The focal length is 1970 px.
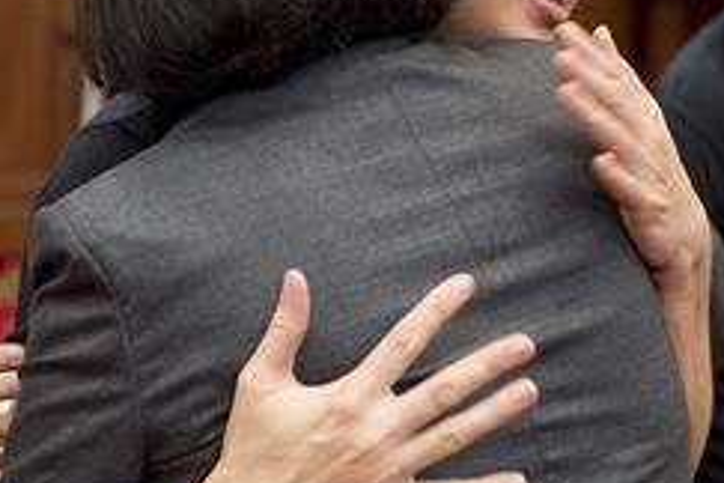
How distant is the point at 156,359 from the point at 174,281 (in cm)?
5

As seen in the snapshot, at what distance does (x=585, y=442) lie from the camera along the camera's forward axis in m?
1.20

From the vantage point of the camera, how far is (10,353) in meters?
1.40

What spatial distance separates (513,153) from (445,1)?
0.12m

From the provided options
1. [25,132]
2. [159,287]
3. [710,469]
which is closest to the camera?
[159,287]

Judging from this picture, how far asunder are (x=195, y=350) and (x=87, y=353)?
6 cm

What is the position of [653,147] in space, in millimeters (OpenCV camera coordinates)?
(192, -62, 1295)

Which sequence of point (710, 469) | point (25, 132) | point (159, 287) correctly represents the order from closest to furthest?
point (159, 287), point (710, 469), point (25, 132)

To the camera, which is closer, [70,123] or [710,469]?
[710,469]

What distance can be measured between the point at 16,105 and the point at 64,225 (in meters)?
6.21

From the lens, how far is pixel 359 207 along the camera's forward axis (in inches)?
45.6

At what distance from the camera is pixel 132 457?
1151mm

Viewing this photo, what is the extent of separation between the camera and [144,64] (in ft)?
4.00

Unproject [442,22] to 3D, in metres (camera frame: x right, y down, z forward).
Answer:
(0.06, -0.15, 1.38)

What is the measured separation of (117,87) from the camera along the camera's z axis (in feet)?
4.19

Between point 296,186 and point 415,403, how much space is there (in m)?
0.14

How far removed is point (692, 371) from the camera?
144 centimetres

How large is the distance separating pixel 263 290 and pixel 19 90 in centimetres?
624

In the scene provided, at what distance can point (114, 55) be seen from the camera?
48.7 inches

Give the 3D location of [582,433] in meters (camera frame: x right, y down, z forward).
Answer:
(0.13, 0.12, 1.20)

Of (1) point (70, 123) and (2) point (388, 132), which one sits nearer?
(2) point (388, 132)

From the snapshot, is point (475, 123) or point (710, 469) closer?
point (475, 123)

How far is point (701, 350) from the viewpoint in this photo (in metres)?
1.43
